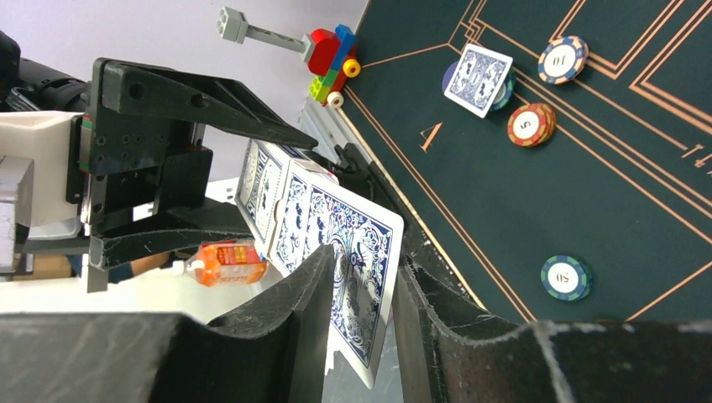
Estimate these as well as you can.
Q1. If I'm looking through this camera, how far away is the spot at (x=432, y=146)? Reply in plain English.
A1. I'd estimate 0.472 metres.

Q2. Estimate the distance from the camera to the spot at (x=649, y=134). Reply in plain English.
A2. About 0.285 metres from the camera.

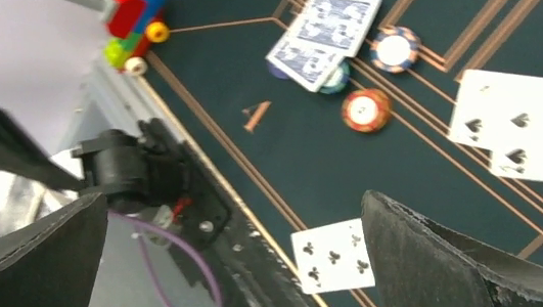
Q3. If I'm looking through this camera, how far away is the spot at (x=530, y=31)? Reply in plain English.
A3. I'd estimate 0.370 metres.

Q4. Estimate the distance from the camera to the spot at (x=189, y=14). Reply in plain English.
A4. About 0.610 metres from the camera.

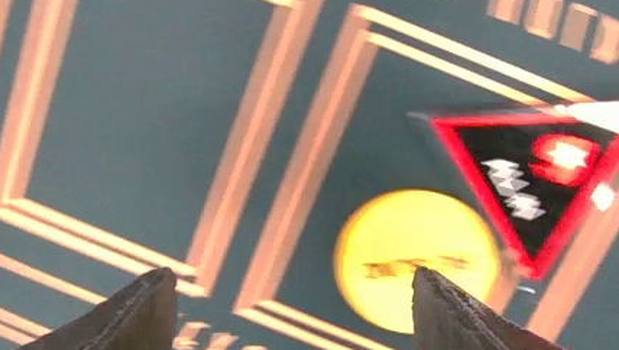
Q5. If I'm looking through this camera, how far away is the spot at (x=402, y=226)? Reply in plain English.
A5. I'd estimate 0.197 metres.

Q6. Estimate the distance from the camera to the spot at (x=479, y=346). Reply in plain English.
A6. About 0.097 metres from the camera.

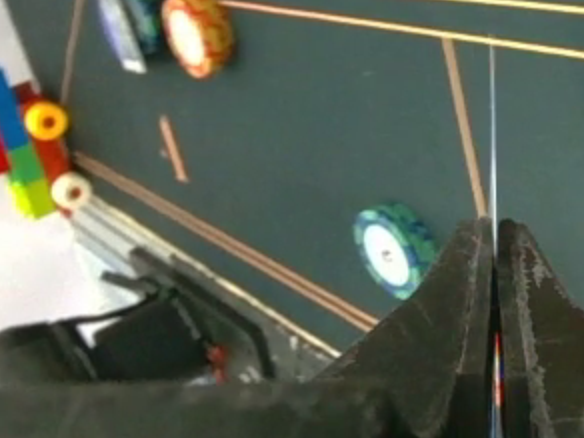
Q7. If I'm looking through this camera, how far away is the spot at (x=547, y=157)? Reply in plain English.
A7. I'd estimate 0.257 metres.

Q8. Estimate the distance from the camera to the spot at (x=241, y=311). Reply in plain English.
A8. About 0.577 metres from the camera.

